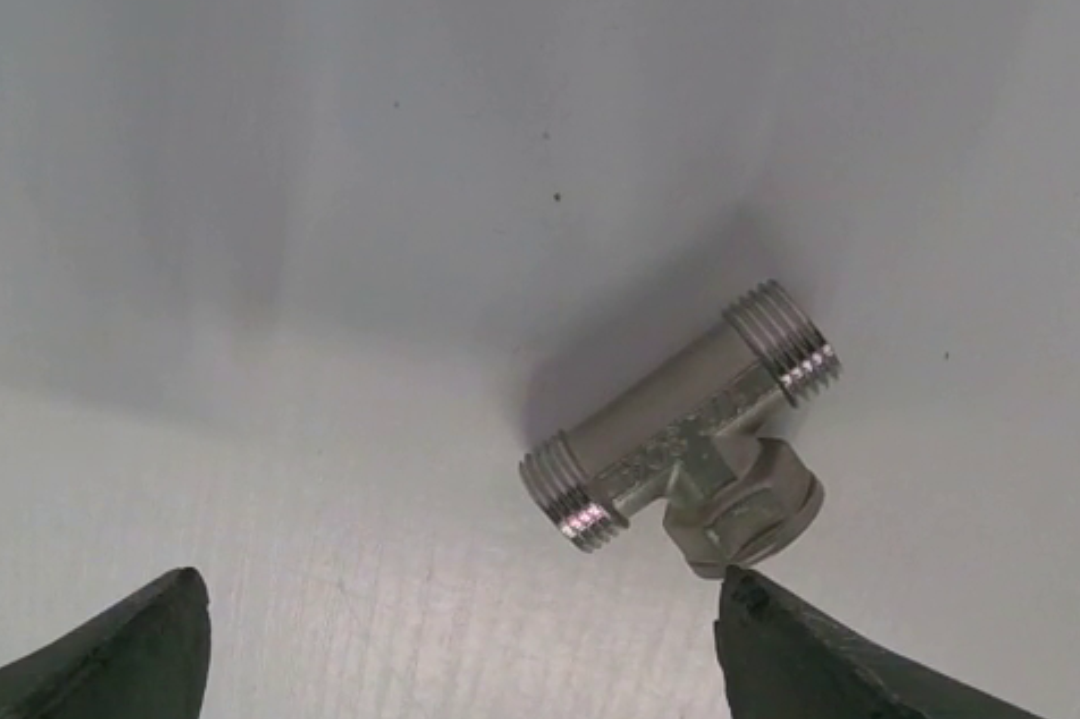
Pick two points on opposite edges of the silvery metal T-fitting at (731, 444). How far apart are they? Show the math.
True size ≈ 5.2 cm
Opposite edges: (587, 550), (838, 367)
Size in the image = √((838 - 587)² + (550 - 367)²) = 311 px
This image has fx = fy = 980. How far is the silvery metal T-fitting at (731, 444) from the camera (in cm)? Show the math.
Depth = focal length × true size / size in the image = 980 × 5.2 / 311 = 16.4 cm
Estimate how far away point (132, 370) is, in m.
0.17
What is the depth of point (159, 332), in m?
0.17
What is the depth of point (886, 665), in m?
0.10
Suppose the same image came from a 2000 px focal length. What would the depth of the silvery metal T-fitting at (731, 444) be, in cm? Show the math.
Depth = focal length × true size / size in the image = 2000 × 5.2 / 311 = 33.4 cm
